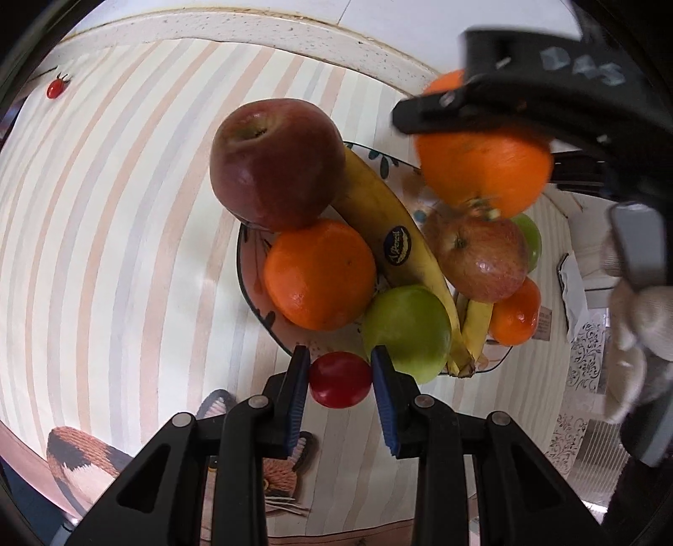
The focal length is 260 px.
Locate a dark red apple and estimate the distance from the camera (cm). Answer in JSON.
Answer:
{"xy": [276, 164], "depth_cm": 8.8}

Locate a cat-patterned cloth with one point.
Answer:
(84, 457)

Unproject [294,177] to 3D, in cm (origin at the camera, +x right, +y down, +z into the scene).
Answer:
(-1.7, -4.2, 9.4)

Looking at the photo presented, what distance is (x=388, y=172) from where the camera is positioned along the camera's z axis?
185 millimetres

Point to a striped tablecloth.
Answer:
(104, 252)

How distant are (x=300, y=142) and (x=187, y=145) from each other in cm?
13.2

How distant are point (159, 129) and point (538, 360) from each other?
20.34 inches

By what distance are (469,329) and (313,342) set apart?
0.117 m

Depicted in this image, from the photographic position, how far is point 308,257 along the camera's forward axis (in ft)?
0.401

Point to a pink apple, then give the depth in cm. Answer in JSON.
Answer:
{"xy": [481, 262], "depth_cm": 13.6}

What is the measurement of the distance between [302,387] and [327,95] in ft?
0.797

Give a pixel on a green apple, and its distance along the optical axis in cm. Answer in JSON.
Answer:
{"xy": [406, 332], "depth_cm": 12.9}

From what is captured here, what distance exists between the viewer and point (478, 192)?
0.099m

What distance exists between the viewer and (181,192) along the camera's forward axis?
5.97 inches

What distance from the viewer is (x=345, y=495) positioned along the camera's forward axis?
17.2cm

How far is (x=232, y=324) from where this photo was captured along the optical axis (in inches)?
6.26

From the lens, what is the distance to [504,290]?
0.457 ft

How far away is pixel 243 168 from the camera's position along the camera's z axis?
0.087 metres

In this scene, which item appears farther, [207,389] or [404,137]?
[404,137]

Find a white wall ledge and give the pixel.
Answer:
(252, 29)

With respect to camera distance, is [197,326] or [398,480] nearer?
[197,326]

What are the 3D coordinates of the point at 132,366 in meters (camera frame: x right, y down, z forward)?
(-0.142, 0.055, 0.130)

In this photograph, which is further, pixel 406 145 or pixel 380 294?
pixel 406 145
